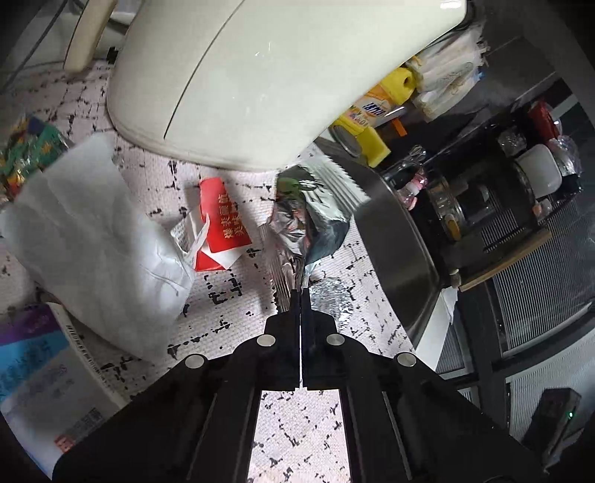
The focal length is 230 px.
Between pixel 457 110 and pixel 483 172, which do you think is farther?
pixel 483 172

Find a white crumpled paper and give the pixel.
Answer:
(93,238)

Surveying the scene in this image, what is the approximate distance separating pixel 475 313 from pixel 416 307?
53.9 centimetres

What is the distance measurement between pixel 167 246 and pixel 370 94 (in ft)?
1.467

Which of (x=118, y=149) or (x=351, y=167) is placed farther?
(x=351, y=167)

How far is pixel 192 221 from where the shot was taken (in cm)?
12.6

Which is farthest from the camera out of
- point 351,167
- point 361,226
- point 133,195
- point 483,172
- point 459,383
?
point 459,383

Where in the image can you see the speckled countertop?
(231,297)

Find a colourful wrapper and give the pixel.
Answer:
[26, 152]

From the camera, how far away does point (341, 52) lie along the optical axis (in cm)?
10.1

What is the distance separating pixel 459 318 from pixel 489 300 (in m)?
0.135

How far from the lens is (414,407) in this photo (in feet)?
0.149

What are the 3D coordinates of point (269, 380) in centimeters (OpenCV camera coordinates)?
(-0.9, 4.8, 6.6)

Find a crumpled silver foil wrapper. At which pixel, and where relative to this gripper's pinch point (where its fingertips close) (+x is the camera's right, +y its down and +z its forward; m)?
[298, 223], offset (0.001, -0.042, -0.010)

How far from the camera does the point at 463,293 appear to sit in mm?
634

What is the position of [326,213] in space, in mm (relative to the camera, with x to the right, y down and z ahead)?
(14, -12, 111)

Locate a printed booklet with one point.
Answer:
[37,372]

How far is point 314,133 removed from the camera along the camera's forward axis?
18.5 centimetres

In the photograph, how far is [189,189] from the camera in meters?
0.152

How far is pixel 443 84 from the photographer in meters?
0.376

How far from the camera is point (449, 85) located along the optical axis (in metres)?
0.383

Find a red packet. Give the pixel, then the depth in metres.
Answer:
(219, 219), 0.136 metres

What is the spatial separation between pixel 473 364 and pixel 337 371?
0.976m
